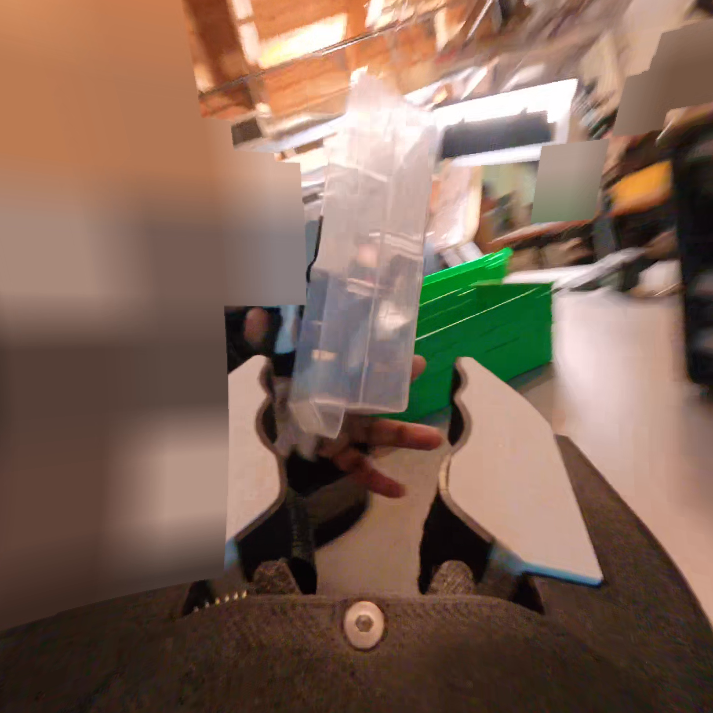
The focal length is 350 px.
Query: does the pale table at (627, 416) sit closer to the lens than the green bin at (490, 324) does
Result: yep
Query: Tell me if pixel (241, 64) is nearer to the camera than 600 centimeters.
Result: yep
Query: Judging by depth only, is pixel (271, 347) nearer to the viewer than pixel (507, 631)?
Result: nope
